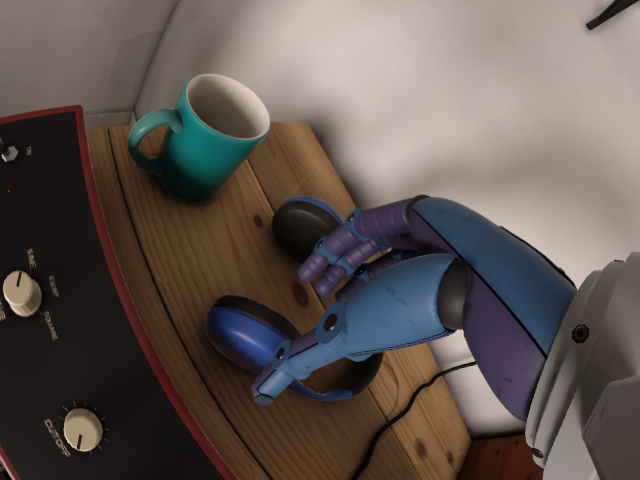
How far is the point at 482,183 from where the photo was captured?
0.33 m

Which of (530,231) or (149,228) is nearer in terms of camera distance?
(149,228)

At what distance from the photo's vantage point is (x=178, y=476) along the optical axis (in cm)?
10.5

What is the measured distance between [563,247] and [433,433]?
31.2cm

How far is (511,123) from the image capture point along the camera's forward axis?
0.28 m

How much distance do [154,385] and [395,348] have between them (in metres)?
0.12

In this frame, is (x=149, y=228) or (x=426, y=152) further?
(x=426, y=152)

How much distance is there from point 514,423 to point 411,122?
0.52 meters

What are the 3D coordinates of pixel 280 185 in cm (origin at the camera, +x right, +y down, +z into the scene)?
(-4.8, -6.6, 35.2)

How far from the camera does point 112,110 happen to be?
88.9cm

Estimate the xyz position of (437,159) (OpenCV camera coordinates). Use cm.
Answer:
(15.5, -10.6, 35.8)

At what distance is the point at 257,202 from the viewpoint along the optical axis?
1.039 ft

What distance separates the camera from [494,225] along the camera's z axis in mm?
89

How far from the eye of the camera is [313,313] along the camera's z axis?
303 millimetres

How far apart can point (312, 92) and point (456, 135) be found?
0.811ft

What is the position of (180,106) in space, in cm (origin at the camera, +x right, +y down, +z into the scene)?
(-10.3, -9.9, 18.6)

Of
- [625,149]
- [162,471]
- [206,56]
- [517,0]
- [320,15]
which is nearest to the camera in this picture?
[162,471]

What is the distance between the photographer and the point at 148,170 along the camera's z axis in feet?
0.71

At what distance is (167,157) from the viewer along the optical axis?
21.8cm

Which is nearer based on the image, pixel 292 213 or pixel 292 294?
pixel 292 213

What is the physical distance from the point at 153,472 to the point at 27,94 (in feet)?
3.76

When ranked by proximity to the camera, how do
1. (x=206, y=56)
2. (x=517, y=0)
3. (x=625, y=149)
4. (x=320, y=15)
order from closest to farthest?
1. (x=625, y=149)
2. (x=517, y=0)
3. (x=320, y=15)
4. (x=206, y=56)

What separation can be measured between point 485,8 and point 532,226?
0.29 m
